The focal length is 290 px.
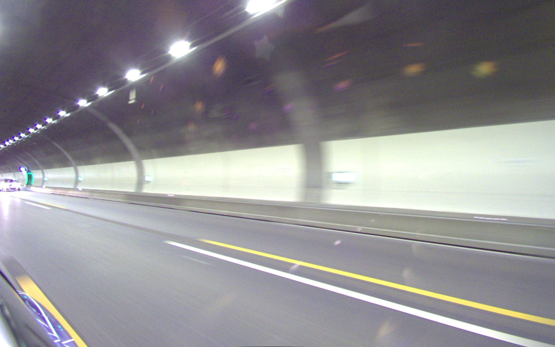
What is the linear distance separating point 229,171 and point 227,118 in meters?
3.81

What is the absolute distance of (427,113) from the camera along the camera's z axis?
1067 cm

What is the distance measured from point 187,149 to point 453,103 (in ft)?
55.7

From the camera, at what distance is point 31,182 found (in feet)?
209

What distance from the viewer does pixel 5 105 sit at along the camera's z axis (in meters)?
25.9

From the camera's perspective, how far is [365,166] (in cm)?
1285

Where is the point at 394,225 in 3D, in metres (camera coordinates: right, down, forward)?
(2.79, 1.17, 6.63)

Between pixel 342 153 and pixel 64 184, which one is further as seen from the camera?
pixel 64 184

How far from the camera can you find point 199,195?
20.9m

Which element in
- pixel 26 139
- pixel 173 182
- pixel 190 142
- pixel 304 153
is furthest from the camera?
pixel 26 139

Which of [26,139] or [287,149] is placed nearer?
[287,149]

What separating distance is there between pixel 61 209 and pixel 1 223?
5.18 meters

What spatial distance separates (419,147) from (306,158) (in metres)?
5.36

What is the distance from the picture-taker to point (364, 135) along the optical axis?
41.1ft

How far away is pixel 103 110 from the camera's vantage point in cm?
2331

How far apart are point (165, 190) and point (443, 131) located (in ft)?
68.0

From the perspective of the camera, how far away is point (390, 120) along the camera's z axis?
11610 mm

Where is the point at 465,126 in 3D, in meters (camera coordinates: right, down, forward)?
(6.76, -1.57, 10.12)

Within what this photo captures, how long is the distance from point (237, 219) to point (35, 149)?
50573 millimetres

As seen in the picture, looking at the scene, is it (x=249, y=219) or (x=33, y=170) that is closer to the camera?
(x=249, y=219)

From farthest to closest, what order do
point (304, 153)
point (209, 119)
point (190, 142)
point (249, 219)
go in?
1. point (190, 142)
2. point (209, 119)
3. point (304, 153)
4. point (249, 219)

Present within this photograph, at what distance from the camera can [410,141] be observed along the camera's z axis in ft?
37.5

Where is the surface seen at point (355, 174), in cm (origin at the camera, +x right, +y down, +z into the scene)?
(374, 8, 1318)
